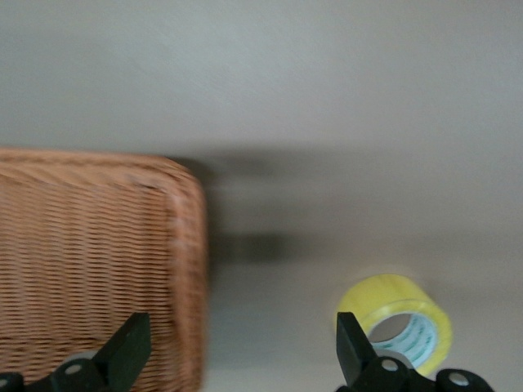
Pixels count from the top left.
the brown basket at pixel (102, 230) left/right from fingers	left by 0.144 m
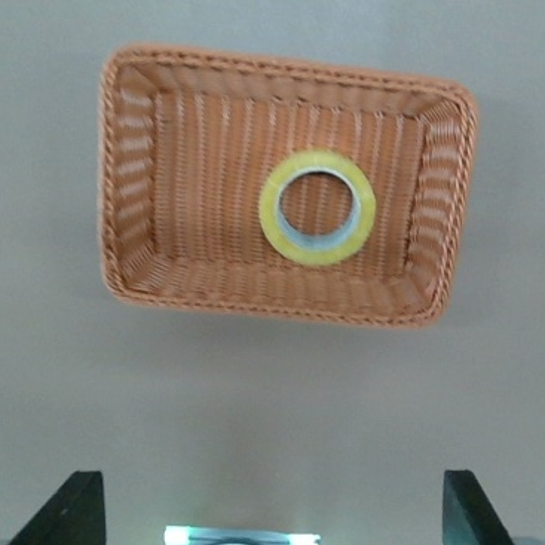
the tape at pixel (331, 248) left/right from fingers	right by 0.030 m
